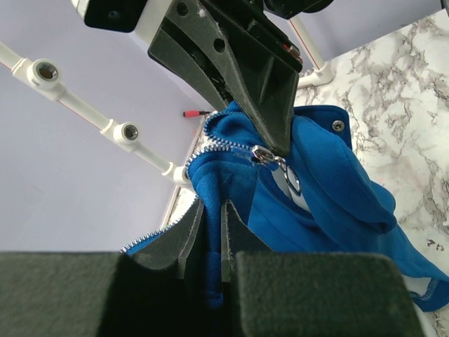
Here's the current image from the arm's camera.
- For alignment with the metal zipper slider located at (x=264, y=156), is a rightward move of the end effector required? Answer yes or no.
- Yes.
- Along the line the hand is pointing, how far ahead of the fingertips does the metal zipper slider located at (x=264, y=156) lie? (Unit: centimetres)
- 2.7 centimetres.
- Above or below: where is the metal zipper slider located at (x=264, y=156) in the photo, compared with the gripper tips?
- Above.
